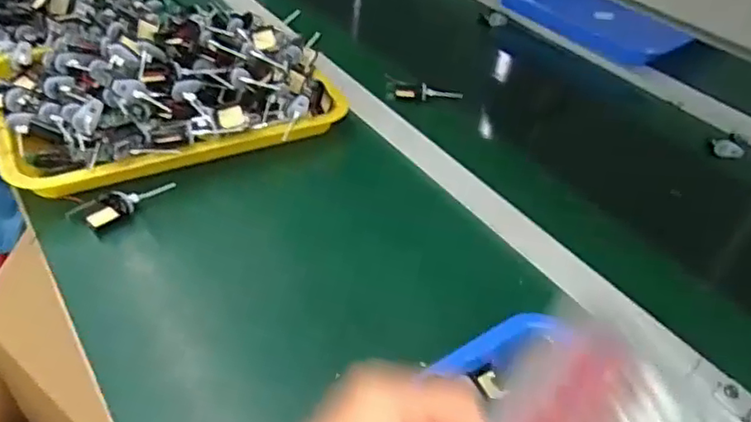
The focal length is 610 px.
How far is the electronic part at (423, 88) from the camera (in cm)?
86.2
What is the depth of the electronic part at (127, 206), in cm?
62.0
